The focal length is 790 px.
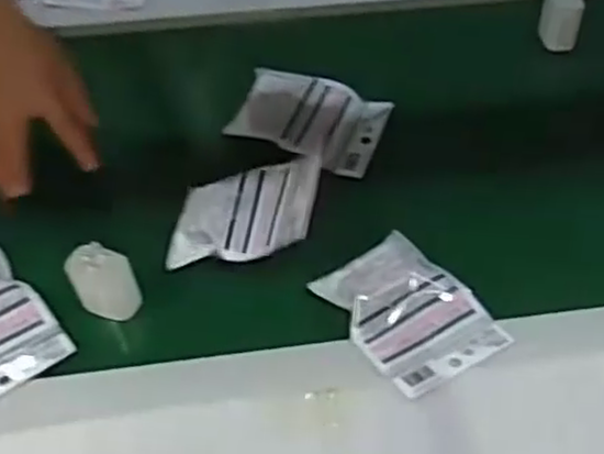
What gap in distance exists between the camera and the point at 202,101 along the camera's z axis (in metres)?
1.15

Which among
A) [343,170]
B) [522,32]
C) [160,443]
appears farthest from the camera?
[522,32]

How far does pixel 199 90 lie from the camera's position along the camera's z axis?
1.16 m

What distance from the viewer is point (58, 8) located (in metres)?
0.85

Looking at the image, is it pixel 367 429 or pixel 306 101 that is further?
pixel 306 101

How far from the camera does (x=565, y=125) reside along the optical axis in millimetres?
773

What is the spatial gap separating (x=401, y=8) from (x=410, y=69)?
2.41 inches

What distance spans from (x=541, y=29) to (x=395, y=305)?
373mm

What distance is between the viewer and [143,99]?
4.232ft

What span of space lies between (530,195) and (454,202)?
8.4 cm

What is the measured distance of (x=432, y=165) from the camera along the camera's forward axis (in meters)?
0.85

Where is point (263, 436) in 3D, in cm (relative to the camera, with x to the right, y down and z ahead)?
(-2.6, 13.9, 51.0)

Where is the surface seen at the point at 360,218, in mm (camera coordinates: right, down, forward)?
(67, -8, 881)

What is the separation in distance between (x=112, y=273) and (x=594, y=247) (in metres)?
0.44

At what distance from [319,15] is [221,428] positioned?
1.631 feet

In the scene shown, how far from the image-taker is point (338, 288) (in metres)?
0.58

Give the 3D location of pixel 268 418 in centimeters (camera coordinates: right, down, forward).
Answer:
(-2.2, 12.8, 51.7)

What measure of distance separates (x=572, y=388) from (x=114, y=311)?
0.34m

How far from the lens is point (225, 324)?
637 mm

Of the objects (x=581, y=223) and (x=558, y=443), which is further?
(x=581, y=223)

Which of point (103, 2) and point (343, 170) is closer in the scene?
point (343, 170)

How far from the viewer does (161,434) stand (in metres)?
0.51

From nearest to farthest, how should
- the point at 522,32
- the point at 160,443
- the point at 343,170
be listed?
the point at 160,443 → the point at 343,170 → the point at 522,32
